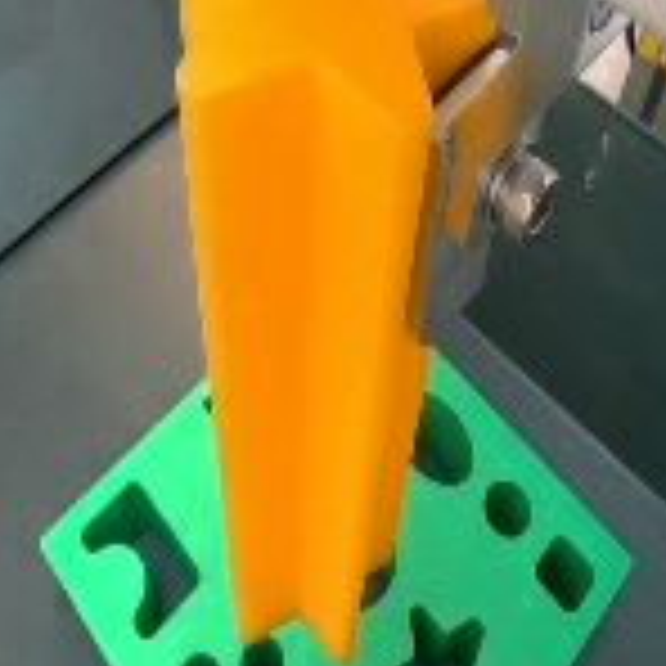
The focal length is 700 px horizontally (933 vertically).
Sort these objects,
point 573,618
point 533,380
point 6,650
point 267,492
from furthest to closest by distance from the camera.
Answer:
1. point 533,380
2. point 6,650
3. point 573,618
4. point 267,492

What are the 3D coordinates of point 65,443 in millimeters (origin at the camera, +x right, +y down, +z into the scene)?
(-175, 54, 456)

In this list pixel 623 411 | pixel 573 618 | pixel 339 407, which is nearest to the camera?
pixel 339 407

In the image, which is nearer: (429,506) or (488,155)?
(488,155)

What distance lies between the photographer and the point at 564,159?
42.7cm

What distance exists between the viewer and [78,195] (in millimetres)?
552

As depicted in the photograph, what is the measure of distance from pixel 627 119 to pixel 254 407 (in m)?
0.32

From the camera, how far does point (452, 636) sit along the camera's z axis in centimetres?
37.0

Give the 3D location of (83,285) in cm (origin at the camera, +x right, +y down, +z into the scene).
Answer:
(-18.3, -2.6, 51.3)

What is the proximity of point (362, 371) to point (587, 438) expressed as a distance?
1.223 ft

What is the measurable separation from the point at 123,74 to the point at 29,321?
0.17m

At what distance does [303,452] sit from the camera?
6.55 inches

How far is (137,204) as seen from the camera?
549 mm

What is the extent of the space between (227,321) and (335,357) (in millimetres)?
23

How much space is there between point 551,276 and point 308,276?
0.35m

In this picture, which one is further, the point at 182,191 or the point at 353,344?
the point at 182,191

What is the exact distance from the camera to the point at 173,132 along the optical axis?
586 millimetres

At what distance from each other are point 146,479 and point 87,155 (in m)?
0.25

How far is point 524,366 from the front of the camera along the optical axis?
0.49 metres

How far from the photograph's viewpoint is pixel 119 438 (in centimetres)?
46.0

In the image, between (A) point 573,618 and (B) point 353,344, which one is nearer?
(B) point 353,344

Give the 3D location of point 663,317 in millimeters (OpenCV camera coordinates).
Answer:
(194, -7, 412)

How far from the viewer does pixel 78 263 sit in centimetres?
52.2
